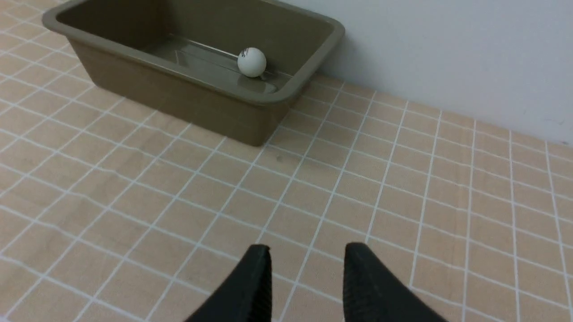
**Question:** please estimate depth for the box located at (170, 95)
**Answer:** Maybe 46.2 cm.

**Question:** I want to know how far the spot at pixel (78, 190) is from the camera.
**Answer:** Depth: 39.8 cm.

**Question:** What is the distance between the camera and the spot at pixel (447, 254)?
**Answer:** The spot at pixel (447, 254) sits about 39.6 cm away.

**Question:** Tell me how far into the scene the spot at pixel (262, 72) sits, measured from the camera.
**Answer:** It's roughly 59.5 cm from the lens.

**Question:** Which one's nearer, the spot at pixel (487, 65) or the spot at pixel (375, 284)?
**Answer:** Going with the spot at pixel (375, 284).

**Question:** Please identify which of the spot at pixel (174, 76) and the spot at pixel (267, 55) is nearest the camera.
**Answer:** Looks like the spot at pixel (174, 76).

